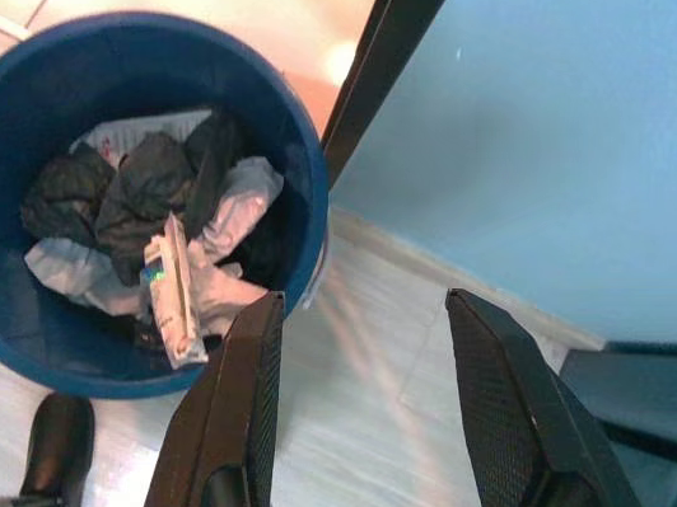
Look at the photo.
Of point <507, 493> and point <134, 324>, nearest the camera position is point <507, 493>.
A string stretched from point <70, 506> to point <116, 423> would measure 94 mm.
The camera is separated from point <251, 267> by 506 mm.
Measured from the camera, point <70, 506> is 558 mm away.
